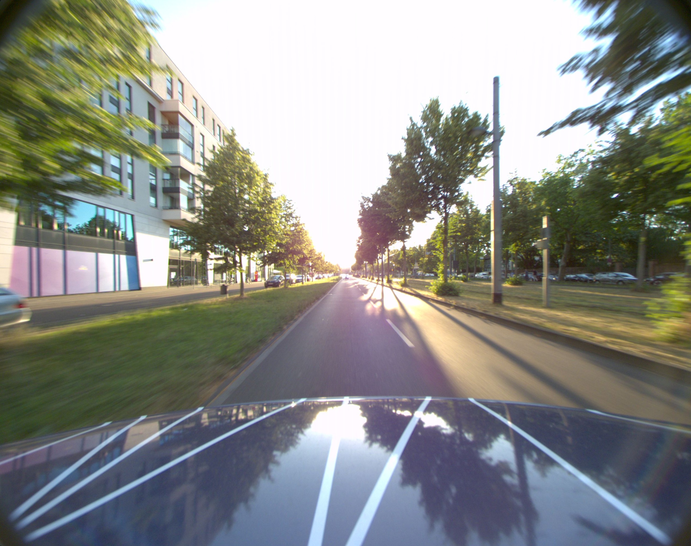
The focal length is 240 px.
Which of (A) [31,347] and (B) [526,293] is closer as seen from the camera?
(A) [31,347]

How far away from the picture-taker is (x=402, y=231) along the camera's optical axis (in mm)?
21011

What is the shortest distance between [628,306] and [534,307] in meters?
3.56

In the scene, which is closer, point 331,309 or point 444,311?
point 444,311

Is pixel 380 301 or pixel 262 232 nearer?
pixel 262 232

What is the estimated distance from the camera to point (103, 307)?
12263 mm

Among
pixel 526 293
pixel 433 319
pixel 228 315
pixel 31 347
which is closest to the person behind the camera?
pixel 31 347

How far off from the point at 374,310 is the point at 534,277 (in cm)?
3608

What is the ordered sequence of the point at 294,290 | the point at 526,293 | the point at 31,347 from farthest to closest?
the point at 294,290 > the point at 526,293 > the point at 31,347

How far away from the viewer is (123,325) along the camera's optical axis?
704 centimetres

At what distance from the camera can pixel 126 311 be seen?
37.0 ft

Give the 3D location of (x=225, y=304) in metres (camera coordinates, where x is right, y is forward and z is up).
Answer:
(-5.99, 12.00, -1.43)

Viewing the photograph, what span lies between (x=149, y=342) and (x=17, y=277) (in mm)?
17328

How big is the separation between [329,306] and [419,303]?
4703mm

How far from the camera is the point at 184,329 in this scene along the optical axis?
262 inches

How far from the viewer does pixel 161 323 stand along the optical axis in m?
7.34

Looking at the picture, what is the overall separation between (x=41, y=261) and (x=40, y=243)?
3.70ft

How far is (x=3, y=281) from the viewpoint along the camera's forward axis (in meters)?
13.5

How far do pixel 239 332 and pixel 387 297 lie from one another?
11.3 metres

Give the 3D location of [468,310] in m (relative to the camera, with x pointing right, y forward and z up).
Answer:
(4.52, 8.99, -1.30)

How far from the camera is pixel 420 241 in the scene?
2108 inches

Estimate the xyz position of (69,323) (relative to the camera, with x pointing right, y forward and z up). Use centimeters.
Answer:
(-976, 853, -167)

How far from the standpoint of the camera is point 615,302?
35.7 ft
